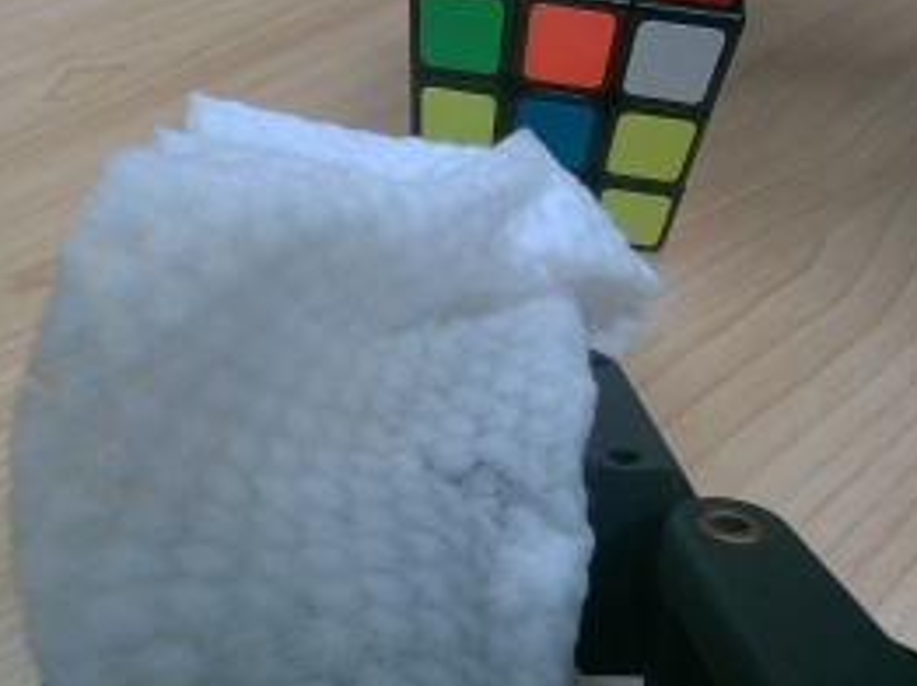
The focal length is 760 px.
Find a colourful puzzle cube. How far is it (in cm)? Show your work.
Pixel: (575, 50)
Edges: (414, 105), (712, 105)
Span in the image = 712 - 414 = 298 px
Physical span ≈ 5.3 cm
Distance from the camera = focal length × physical span / span in the image = 760 × 5.3 / 298 = 13.5 cm
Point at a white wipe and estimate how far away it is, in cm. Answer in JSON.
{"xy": [341, 292], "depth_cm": 7.0}
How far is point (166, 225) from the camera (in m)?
0.063
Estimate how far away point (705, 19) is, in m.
0.112
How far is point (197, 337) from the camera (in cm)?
6.2
